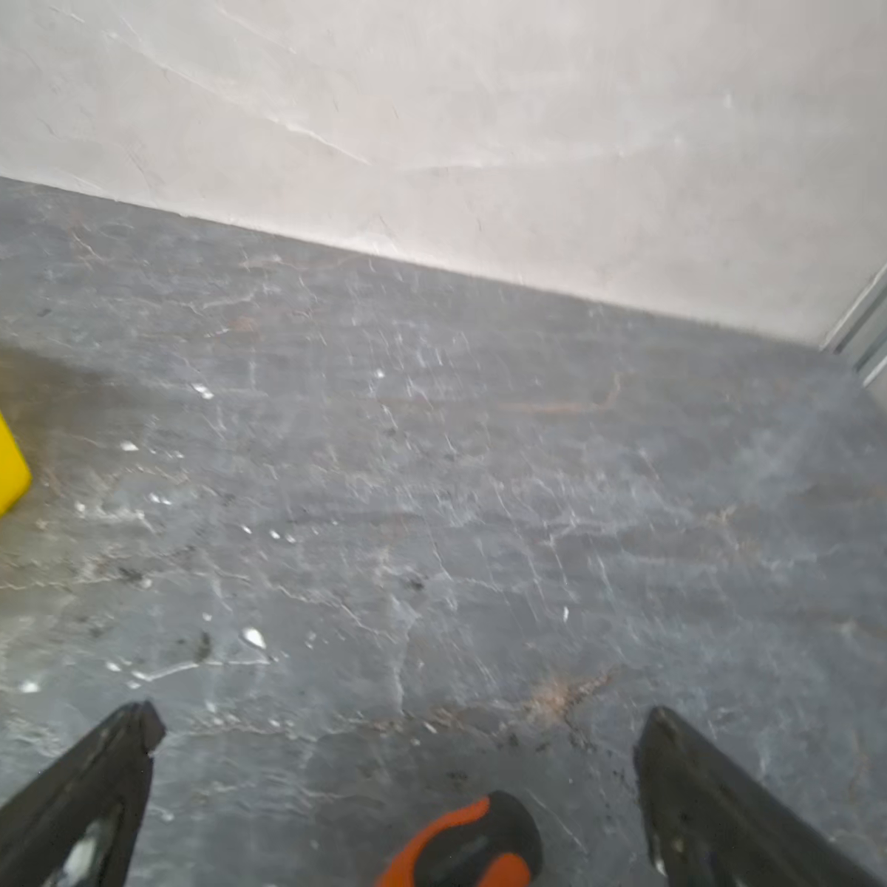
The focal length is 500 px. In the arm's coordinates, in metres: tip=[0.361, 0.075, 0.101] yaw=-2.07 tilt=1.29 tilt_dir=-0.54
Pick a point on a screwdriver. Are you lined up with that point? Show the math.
Screwdriver: pixel (459, 845)
Where the gripper would land, going straight down: (358, 838)
Error right in the image ≈ 0.027 m
Error up in the image ≈ -0.005 m
Image right, in the arm's axes = (cos(yaw), sin(yaw)) = (cos(-2.07), sin(-2.07)) = (-0.479, -0.878)
Image up, in the arm's axes = (-sin(yaw), cos(yaw)) = (0.878, -0.479)
Move = error right · image right + error up · image up = 0.027 · (-0.479, -0.878) + (-0.005) · (0.878, -0.479) = (-0.017, -0.021) m
Target = tip + move = (0.361, 0.075) + (-0.017, -0.021) = (0.344, 0.054) m
Length of the move = √((-0.017)² + (-0.021)²) = 0.027 m
Lined up (within 0.02 m)? 0.027 ≥ 0.02, so no
